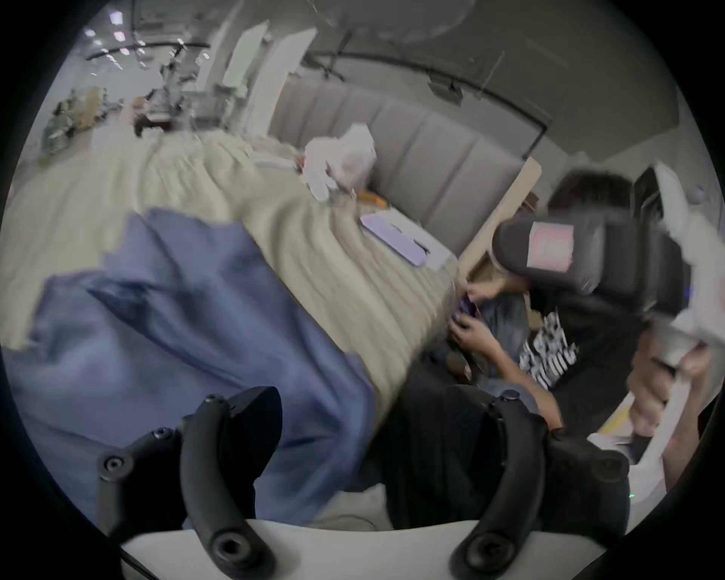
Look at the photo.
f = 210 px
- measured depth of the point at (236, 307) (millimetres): 180
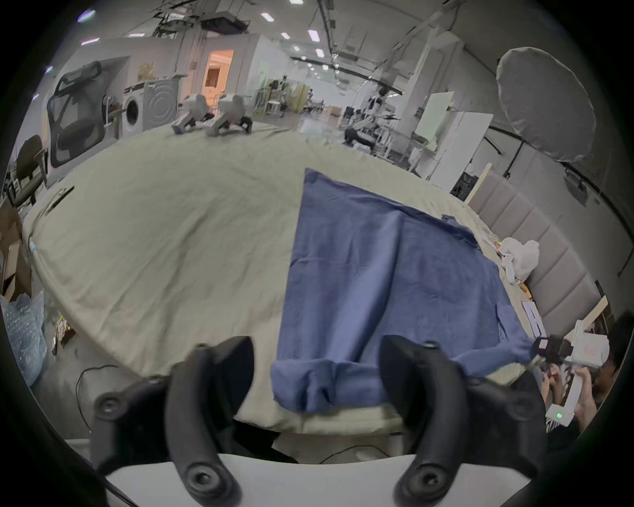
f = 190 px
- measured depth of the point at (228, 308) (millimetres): 167
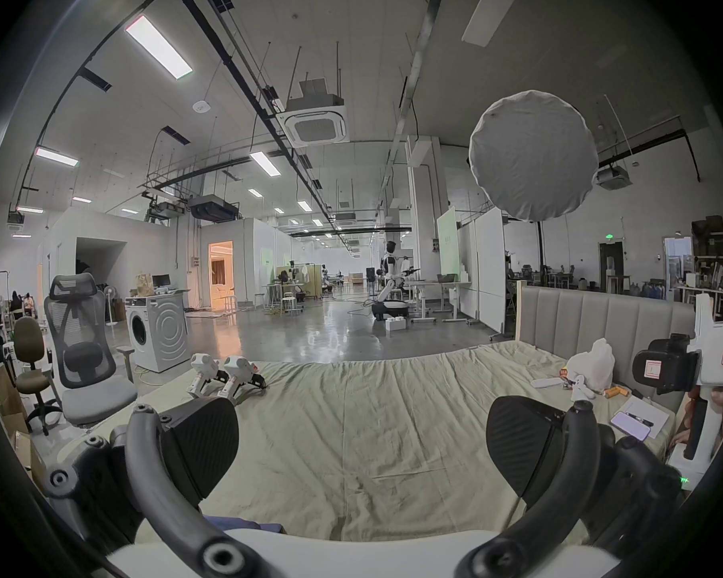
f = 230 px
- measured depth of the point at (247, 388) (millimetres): 857
